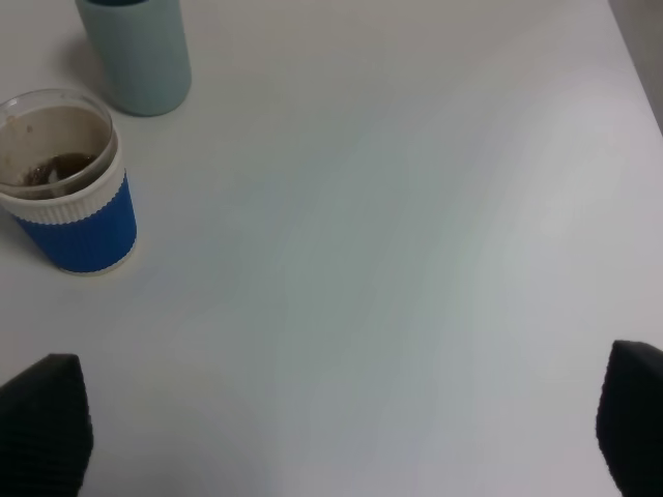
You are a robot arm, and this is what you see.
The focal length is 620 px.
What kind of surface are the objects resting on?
They are on a smooth, pale tabletop.
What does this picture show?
It shows a pale tabletop with a clear-rimmed cup in a blue and white sleeve and a grey-green cup-like container at the left, with dark gripper fingers at the bottom corners.
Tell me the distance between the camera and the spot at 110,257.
14.9 inches
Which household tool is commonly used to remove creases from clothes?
An iron
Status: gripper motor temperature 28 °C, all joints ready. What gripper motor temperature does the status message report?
The gripper motor temperature is 28 °C.
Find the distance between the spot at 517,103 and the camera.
19.9 inches
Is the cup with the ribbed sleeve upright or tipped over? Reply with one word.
Upright
